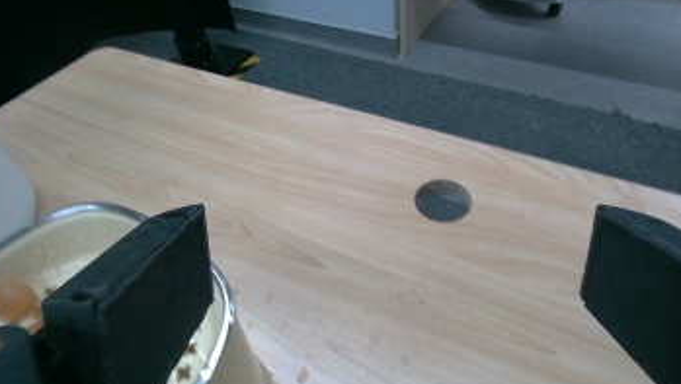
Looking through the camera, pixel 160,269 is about 73 millimetres away.
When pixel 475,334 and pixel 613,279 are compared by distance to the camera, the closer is pixel 613,279.
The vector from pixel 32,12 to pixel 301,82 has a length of 869 millimetres.
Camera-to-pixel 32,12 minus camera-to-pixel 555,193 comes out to 1016 millimetres.
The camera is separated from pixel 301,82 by 1572 millimetres.
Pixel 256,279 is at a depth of 340 millimetres.
